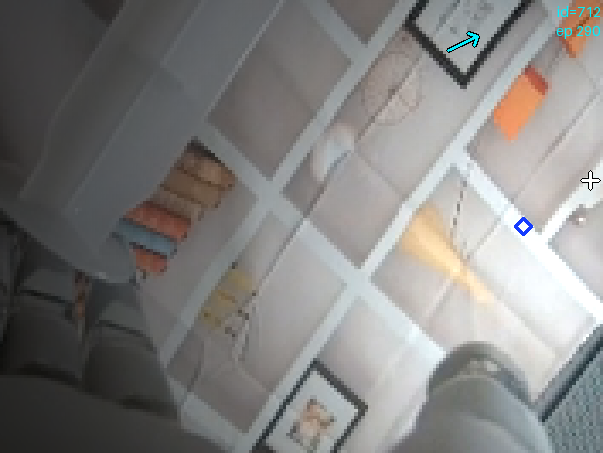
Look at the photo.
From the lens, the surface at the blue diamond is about 791 mm away.
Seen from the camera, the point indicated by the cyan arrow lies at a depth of 705 mm.
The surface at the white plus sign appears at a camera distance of 818 mm.
